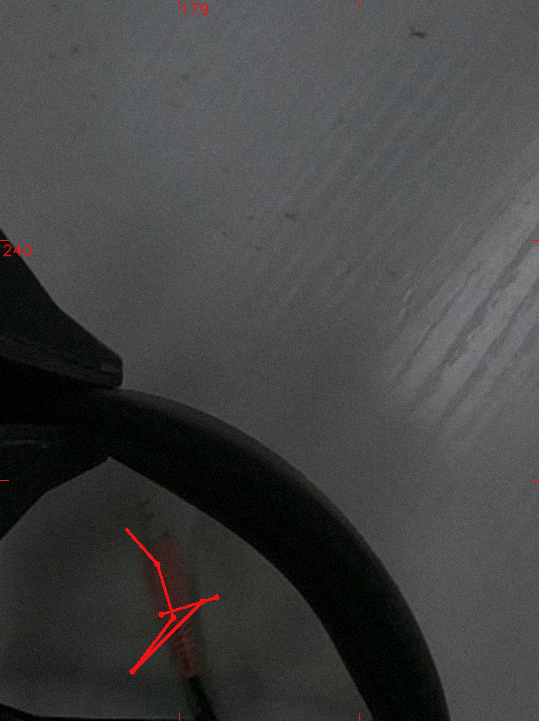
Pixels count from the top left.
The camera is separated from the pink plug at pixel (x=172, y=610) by 196 millimeters.
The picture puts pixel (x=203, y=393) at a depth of 201 millimeters.
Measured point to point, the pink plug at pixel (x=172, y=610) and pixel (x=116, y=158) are 117 millimeters apart.
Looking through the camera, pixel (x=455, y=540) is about 191 millimeters away.
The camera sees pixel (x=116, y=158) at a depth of 208 millimeters.
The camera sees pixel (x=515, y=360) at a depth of 192 millimeters.
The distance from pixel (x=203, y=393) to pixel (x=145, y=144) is 66 millimeters.
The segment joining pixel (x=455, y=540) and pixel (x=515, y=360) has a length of 44 millimeters.
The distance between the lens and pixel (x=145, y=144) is 208 millimeters.
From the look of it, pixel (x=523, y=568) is 188 millimeters from the camera.
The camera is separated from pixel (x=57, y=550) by 202 millimeters.
